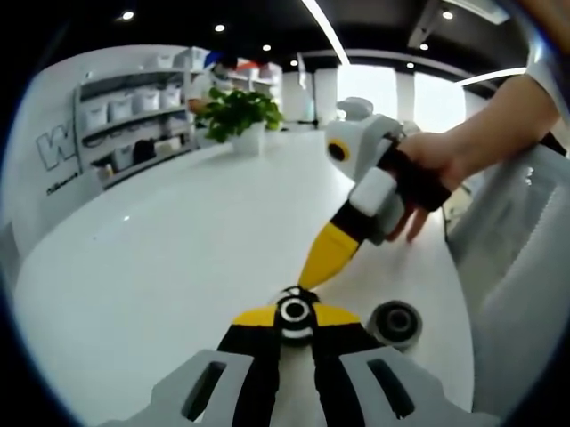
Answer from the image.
Give the pixel coordinates of a small metal wheel.
(294,310)

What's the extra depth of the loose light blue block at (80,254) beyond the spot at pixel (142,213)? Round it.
not found

Which is nearer to the camera, would you say: the spot at pixel (405,290) or the spot at pixel (191,200)?
the spot at pixel (405,290)

farther from camera: the spot at pixel (379,192) or the spot at pixel (152,236)?
the spot at pixel (152,236)

Tell me which of the spot at pixel (304,210) and the potted plant sits nearer to the lens.
the spot at pixel (304,210)

